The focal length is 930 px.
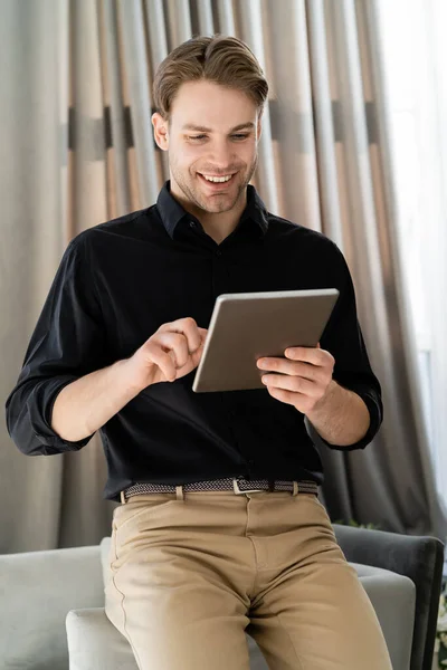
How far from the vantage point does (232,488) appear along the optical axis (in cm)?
152

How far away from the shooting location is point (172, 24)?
116 inches

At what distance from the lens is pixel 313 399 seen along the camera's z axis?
4.54 feet

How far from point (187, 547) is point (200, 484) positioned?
114 mm

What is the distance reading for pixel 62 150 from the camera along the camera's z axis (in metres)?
2.83

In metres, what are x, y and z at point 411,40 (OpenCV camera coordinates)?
(0.66, -1.03, 3.25)

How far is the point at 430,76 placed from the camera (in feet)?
10.5

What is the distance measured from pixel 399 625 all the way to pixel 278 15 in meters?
2.09

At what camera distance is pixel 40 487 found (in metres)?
2.75

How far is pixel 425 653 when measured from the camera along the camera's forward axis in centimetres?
199

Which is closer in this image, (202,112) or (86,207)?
(202,112)

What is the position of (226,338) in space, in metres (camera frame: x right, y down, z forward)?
(0.00, 0.01, 1.26)

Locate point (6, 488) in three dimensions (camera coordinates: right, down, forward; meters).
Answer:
(-0.64, 0.46, 2.75)

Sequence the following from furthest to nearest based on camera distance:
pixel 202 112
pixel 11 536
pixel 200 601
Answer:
pixel 11 536
pixel 202 112
pixel 200 601

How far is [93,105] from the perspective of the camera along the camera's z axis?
289 cm

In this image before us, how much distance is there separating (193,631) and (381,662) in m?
0.28

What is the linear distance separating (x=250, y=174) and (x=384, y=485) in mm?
1689

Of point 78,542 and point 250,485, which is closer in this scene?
point 250,485

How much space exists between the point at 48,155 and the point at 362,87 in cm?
112

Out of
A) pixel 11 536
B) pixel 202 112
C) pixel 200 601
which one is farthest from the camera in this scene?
pixel 11 536

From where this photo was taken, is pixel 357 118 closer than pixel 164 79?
No

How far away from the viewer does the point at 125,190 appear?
287 cm

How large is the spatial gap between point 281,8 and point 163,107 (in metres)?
1.58
